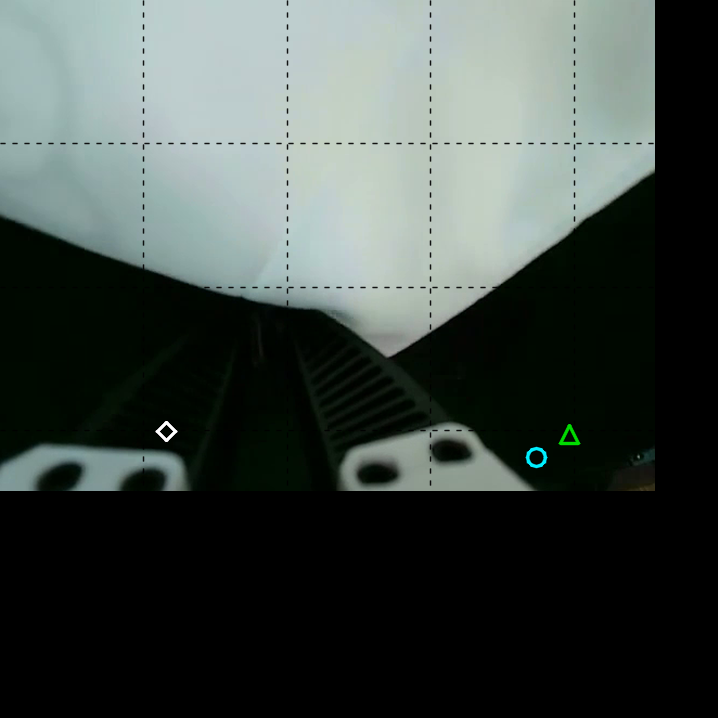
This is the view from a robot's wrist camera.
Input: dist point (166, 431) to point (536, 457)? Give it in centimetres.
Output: 13.8
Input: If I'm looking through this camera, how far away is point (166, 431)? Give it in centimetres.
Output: 9.4
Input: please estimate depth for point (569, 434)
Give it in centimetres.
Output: 16.9
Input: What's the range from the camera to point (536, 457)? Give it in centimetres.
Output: 17.7
